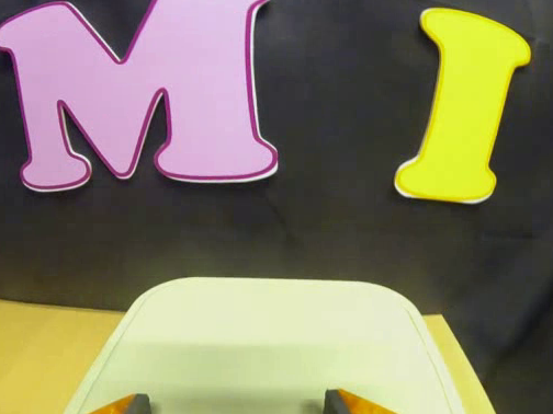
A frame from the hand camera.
Looking at the surface at (60, 263) and the surface at (83, 43), the one further back is the surface at (60, 263).
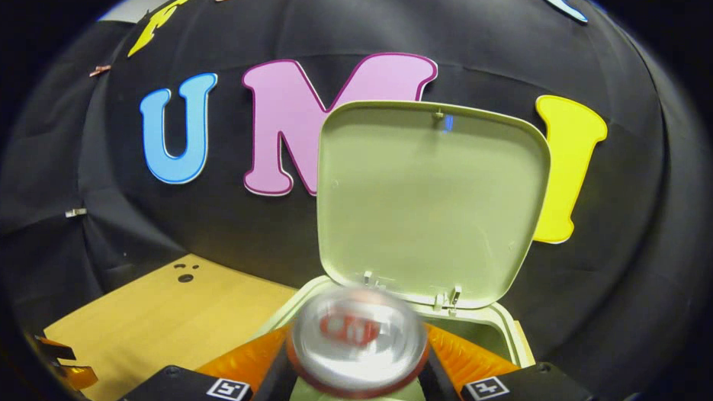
Looking at the pop can @ (359, 341) and the lid @ (431, 200), the one further back is the lid.
